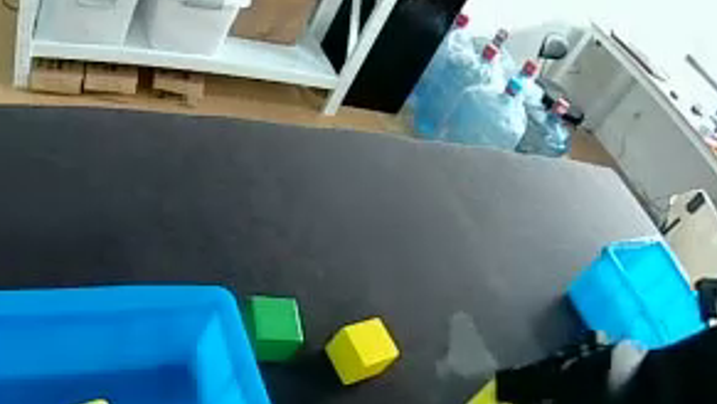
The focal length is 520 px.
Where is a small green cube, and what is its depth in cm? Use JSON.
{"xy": [272, 321], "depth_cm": 31.0}
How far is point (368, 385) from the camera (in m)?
0.335
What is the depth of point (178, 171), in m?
0.395
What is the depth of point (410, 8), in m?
1.661
